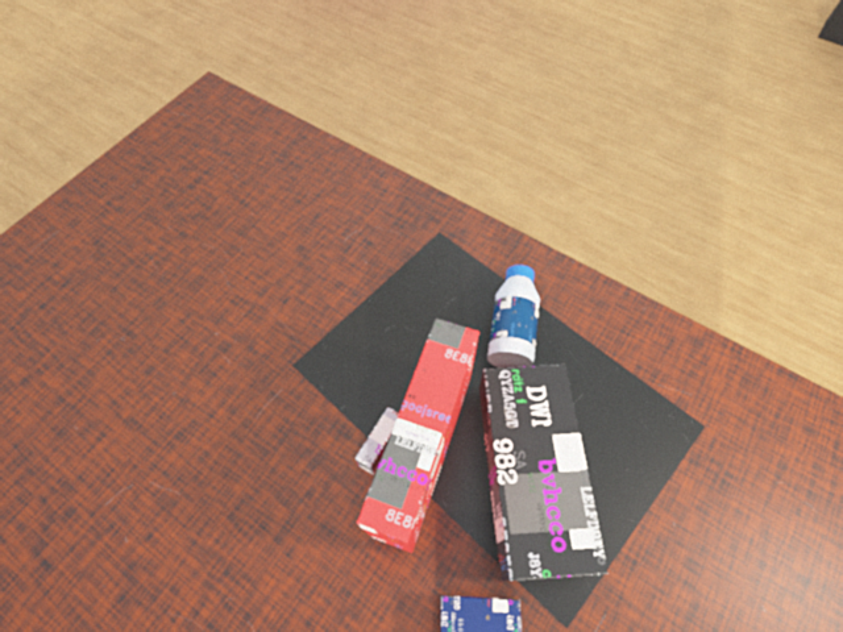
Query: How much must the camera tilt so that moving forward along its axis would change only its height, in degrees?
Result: Around 27 deg
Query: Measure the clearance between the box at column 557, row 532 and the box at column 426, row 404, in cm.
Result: Around 1 centimeter
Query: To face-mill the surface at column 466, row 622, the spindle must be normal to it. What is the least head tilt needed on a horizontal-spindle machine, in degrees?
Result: Around 90 deg
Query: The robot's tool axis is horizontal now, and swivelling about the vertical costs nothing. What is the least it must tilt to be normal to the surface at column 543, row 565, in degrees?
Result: Around 90 deg
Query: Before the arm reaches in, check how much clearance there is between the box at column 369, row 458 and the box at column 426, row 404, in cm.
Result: Around 1 centimeter
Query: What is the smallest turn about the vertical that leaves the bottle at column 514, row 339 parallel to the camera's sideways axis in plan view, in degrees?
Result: Around 80 deg
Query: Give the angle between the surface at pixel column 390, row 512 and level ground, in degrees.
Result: Around 0 deg
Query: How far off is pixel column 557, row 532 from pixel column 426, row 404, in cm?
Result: Around 15 centimeters
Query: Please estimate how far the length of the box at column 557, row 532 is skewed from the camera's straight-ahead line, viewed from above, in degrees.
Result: Around 2 deg
